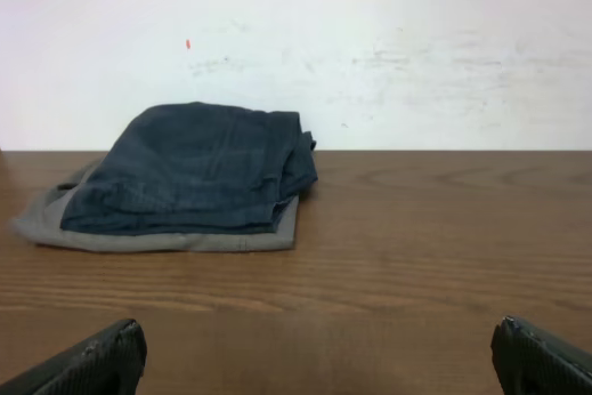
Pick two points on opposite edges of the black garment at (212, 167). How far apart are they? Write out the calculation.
Physical span: about 24.7 cm
Endpoints: (96, 169), (314, 167)
Apparent span = sqrt((314 - 96)^2 + (169 - 167)^2) = 218 px
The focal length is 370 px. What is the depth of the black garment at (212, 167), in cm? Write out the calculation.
Distance from the camera = focal length * physical span / apparent span = 370 * 24.7 / 218 = 41.9 cm
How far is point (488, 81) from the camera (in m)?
0.555
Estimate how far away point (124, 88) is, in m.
0.560
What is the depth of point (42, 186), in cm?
51.2
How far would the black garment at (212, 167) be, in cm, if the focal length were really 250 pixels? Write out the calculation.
Distance from the camera = focal length * physical span / apparent span = 250 * 24.7 / 218 = 28.3 cm
